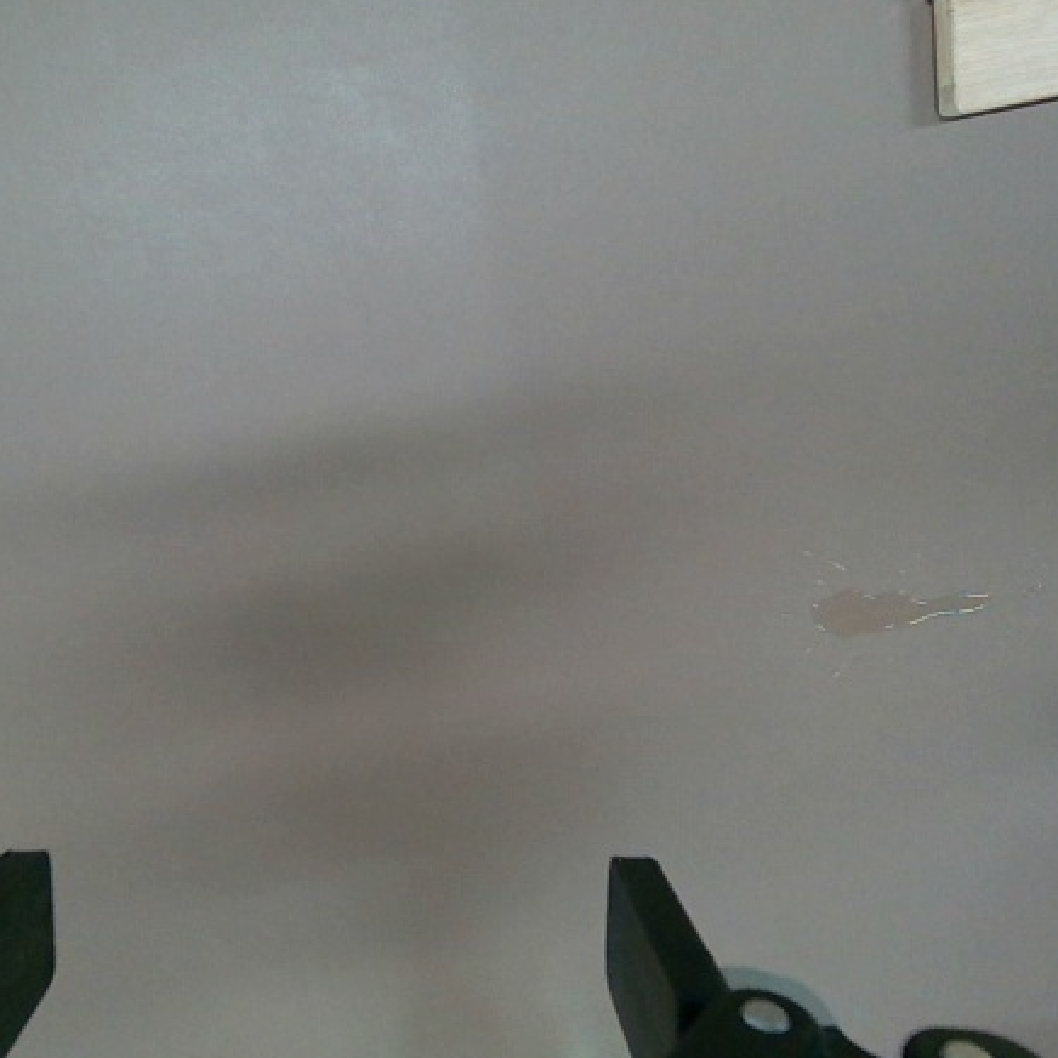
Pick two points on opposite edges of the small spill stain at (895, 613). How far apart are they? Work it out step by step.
Physical span: about 9.7 cm
Endpoints: (814, 613), (962, 613)
Apparent span = 962 - 814 = 148 px
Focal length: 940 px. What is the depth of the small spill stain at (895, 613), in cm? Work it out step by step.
Depth = focal length * physical span / apparent span = 940 * 9.7 / 148 = 61.6 cm
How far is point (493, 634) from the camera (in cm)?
56.9
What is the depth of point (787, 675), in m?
0.590
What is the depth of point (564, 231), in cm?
50.9
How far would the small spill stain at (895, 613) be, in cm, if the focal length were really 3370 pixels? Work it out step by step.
Depth = focal length * physical span / apparent span = 3370 * 9.7 / 148 = 220.9 cm
